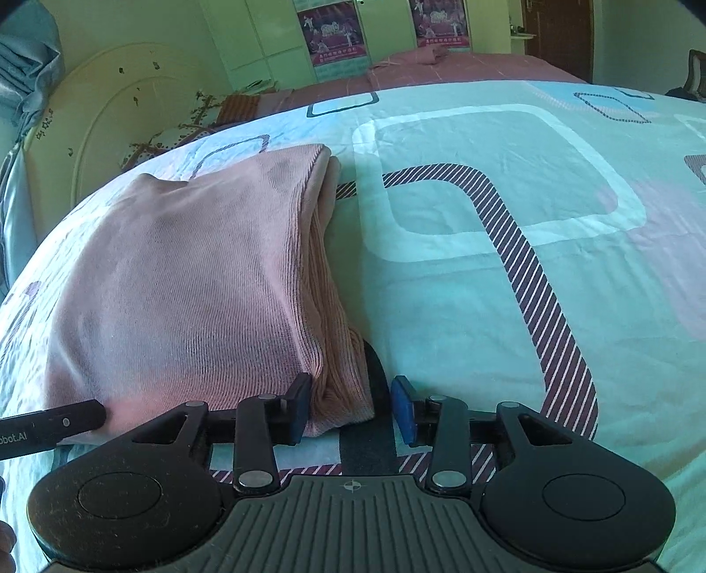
### Pixel <137, 135>: how much farther than pixel <468, 89>?
The depth of pixel <137, 135> exceeds that of pixel <468, 89> by 56.0 cm.

### Pixel <349, 85>: how much farther than pixel <85, 239>?
The depth of pixel <349, 85> exceeds that of pixel <85, 239> by 105.3 cm.

### Pixel <387, 50>: how much farther than pixel <459, 395>?
The depth of pixel <387, 50> exceeds that of pixel <459, 395> by 161.6 cm.

### How far away from the viewer does pixel <449, 224> sit?
The distance between the lens and pixel <449, 224> is 21.5 cm.

### what is distance between pixel <387, 50> and pixel <459, 395>
Measured point to point, pixel <387, 50> and pixel <459, 395> are 242.7 cm apart.

